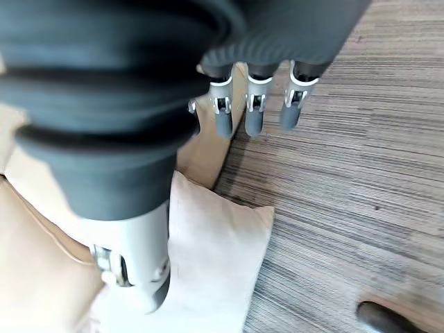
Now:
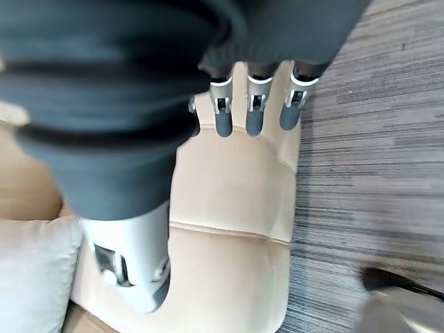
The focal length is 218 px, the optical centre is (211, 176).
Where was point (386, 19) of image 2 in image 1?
hidden
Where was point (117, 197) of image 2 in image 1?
on the gripper
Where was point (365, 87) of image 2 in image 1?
hidden
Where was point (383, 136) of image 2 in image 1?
[306, 120]
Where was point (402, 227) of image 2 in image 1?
[292, 196]
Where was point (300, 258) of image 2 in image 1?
hidden
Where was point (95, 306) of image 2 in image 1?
[22, 192]
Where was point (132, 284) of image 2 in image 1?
on the gripper
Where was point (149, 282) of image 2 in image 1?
on the gripper
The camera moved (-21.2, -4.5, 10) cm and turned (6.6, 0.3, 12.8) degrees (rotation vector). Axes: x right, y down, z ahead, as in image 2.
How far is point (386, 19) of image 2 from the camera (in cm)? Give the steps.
Same point in image 1: hidden, so can't triangulate
Depth ~ 65.8 cm
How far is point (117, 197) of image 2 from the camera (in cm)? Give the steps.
Same point in image 1: it moves with the camera, so can't triangulate
Depth ~ 5.7 cm
